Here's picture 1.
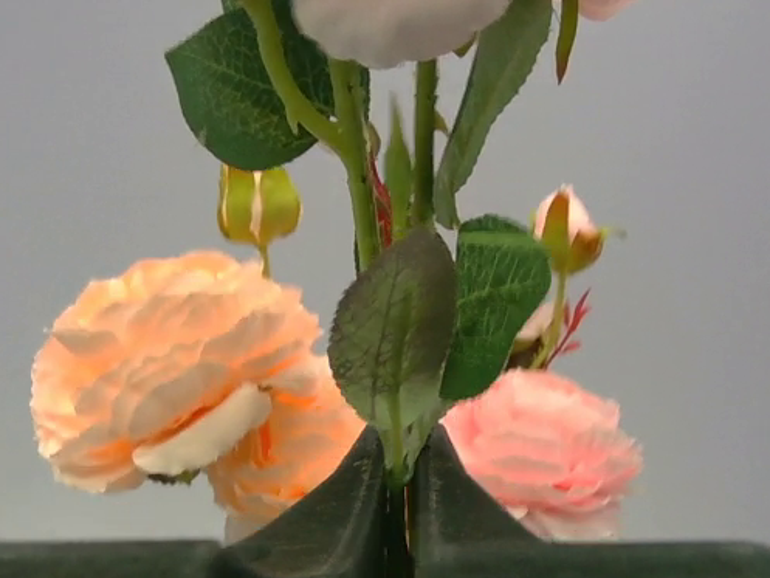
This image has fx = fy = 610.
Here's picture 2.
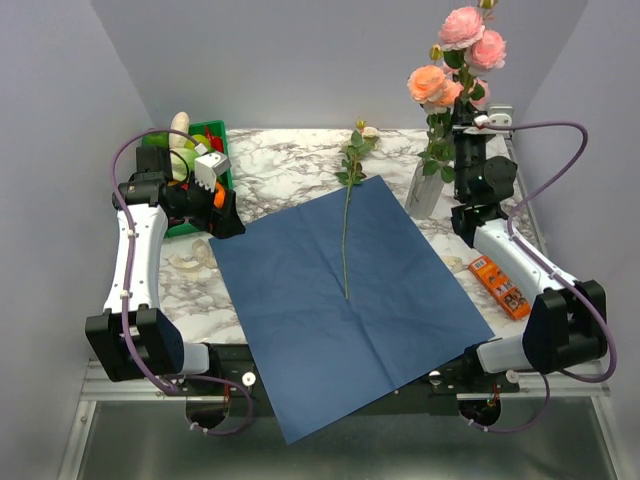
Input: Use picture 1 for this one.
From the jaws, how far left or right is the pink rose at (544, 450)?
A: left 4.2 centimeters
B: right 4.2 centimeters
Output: B
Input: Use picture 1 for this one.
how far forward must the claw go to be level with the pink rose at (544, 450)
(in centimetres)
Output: 2.0 centimeters
